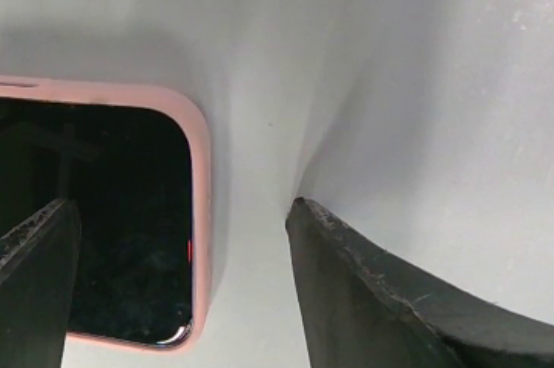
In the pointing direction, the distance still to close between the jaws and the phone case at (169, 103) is 1.9 centimetres.
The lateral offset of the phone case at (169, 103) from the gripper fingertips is 0.3 centimetres to the left.
